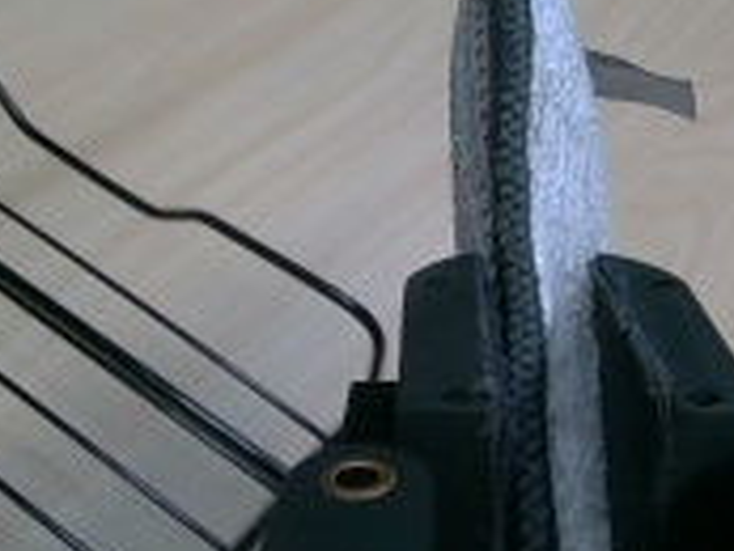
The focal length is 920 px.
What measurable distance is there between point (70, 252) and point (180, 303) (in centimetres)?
3.7

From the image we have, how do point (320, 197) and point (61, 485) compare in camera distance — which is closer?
point (61, 485)

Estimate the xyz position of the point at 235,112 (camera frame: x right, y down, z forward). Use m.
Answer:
(-0.047, -0.059, 0.339)

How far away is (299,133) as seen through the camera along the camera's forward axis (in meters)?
0.336

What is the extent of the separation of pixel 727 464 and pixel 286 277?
8.89 inches

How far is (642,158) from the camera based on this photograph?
13.97 inches

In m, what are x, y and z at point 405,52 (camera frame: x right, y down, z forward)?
(0.016, -0.091, 0.375)

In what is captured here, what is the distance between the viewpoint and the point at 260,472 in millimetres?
249

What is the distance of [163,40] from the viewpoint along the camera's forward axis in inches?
14.19

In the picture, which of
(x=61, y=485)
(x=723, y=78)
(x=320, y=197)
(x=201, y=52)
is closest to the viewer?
(x=61, y=485)

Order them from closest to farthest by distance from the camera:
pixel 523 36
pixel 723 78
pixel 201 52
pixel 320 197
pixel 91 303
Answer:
pixel 523 36 < pixel 91 303 < pixel 320 197 < pixel 201 52 < pixel 723 78

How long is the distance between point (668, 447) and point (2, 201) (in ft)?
0.869

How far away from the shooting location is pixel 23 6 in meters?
0.361

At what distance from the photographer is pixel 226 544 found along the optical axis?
0.774 ft

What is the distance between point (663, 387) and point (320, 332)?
0.207 m

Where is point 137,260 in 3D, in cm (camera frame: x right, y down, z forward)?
(-6.9, -0.5, 29.0)

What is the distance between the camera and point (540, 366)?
0.303 ft

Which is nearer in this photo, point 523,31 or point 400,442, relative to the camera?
point 400,442

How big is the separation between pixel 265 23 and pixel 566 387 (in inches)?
12.23

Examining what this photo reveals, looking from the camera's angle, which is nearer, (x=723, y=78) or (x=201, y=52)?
(x=201, y=52)

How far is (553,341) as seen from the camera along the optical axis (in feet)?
0.313

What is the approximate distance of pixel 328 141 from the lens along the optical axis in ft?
1.102
